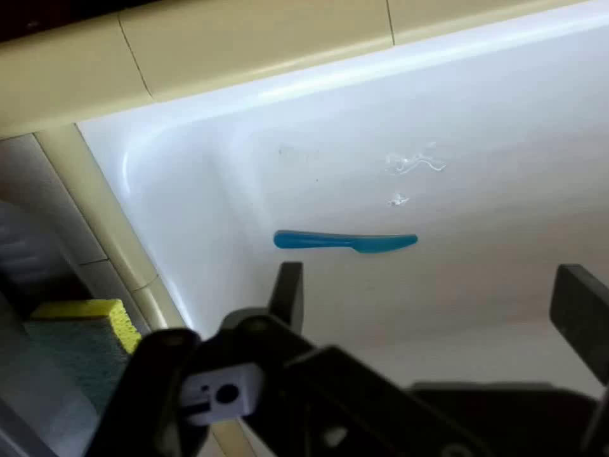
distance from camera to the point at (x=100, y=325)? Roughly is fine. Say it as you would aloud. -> twelve inches
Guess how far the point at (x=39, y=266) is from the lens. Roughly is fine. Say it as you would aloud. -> thirteen inches
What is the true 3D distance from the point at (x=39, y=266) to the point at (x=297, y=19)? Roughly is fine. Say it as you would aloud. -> nine inches
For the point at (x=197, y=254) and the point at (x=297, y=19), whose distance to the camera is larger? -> the point at (x=197, y=254)
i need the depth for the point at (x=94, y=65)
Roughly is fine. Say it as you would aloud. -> twelve inches
